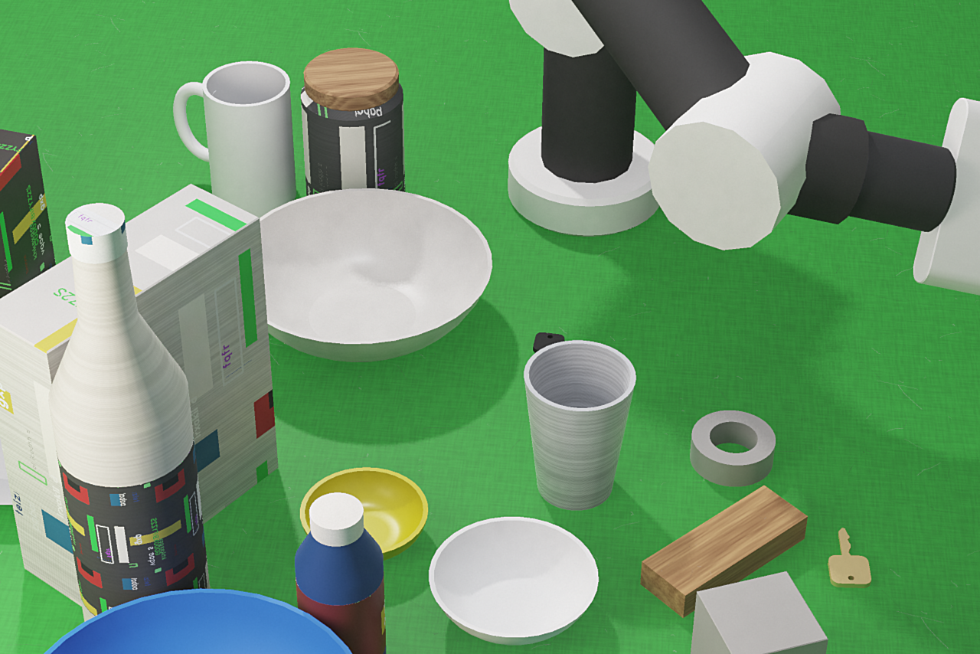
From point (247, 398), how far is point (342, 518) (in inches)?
7.11

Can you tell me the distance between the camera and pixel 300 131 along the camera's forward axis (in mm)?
1665

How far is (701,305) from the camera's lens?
148.2cm

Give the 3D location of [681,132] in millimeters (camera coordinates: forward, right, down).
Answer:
(1271, 121, -123)

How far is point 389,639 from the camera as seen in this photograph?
1216 millimetres

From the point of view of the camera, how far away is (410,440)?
53.56 inches

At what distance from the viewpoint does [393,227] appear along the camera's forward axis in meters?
1.508

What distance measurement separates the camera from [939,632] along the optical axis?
48.24 inches

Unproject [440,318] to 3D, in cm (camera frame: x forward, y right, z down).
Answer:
(145.1, -3.6, -0.6)

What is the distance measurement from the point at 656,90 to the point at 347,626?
41.3 centimetres

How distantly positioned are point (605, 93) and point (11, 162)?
433 millimetres

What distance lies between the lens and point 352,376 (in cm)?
141.4

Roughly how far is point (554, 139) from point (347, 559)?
19.93 inches

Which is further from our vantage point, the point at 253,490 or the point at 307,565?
the point at 253,490

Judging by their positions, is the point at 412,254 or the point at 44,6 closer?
the point at 412,254

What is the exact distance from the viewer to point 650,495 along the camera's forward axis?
1.319 metres

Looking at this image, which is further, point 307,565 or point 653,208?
point 653,208
